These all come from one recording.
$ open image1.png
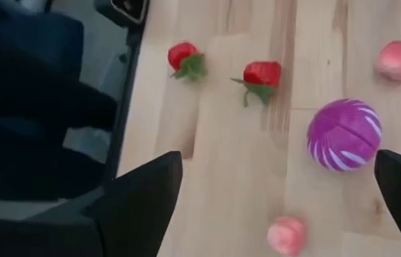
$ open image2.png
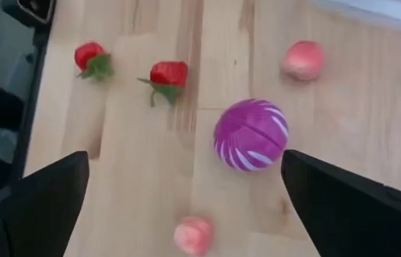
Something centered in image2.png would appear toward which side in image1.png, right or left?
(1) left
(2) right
2

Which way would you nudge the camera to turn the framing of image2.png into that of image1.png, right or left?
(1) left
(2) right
1

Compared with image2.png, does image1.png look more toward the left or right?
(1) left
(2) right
1

